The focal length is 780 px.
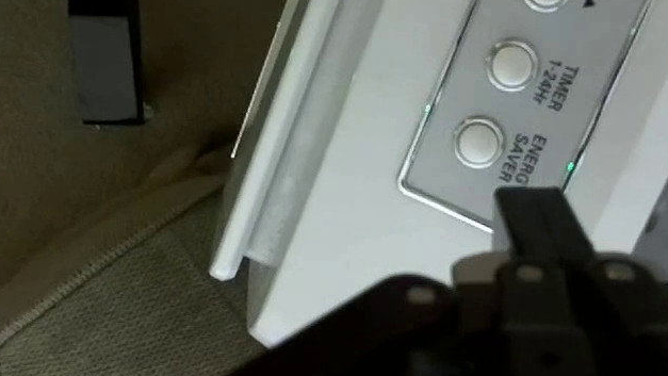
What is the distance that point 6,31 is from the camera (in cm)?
111.3

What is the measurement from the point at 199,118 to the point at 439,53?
2.978 ft

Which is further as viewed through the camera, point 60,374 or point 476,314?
point 60,374

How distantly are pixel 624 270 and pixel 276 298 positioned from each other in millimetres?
160

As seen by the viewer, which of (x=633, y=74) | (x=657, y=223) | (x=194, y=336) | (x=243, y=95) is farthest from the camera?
(x=243, y=95)

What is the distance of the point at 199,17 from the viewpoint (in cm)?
107.7

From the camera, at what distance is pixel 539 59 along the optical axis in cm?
22.7

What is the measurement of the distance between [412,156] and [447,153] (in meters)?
0.011

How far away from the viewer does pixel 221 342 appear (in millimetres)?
425

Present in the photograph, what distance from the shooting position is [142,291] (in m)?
0.422

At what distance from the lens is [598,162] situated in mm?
227

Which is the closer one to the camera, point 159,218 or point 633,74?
point 633,74

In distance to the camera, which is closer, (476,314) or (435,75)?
(476,314)

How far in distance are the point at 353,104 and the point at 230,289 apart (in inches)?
8.10

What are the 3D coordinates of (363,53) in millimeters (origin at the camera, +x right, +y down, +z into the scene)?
(10, -42, 244)

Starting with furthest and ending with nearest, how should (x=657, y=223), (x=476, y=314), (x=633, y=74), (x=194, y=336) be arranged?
1. (x=194, y=336)
2. (x=657, y=223)
3. (x=633, y=74)
4. (x=476, y=314)

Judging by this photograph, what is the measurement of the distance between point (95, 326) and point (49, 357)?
0.029 m

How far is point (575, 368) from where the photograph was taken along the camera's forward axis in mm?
95

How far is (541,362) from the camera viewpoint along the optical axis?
96 mm

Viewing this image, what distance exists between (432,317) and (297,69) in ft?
0.519

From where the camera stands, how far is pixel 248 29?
3.529 ft

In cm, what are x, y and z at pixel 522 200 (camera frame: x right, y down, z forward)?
(3.9, 0.3, 15.9)

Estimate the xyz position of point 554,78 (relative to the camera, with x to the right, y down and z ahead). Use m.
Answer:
(0.066, -0.033, 0.227)
